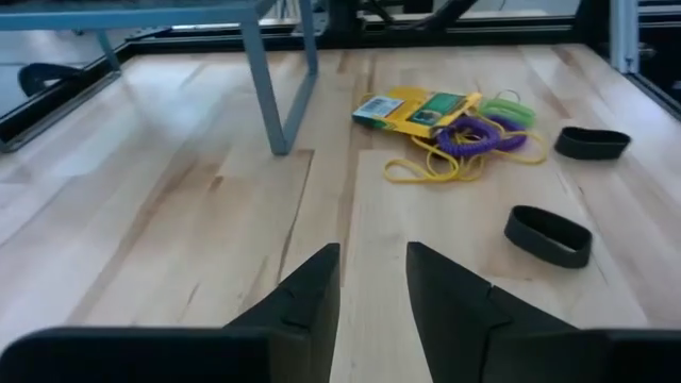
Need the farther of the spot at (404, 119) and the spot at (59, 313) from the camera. the spot at (404, 119)
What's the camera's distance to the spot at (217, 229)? 26.8 centimeters
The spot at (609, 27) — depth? 46.8 centimeters
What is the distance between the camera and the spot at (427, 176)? 29.9 centimeters
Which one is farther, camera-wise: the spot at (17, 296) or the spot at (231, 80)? the spot at (231, 80)
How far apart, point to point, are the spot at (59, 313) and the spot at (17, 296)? 4.0 centimeters
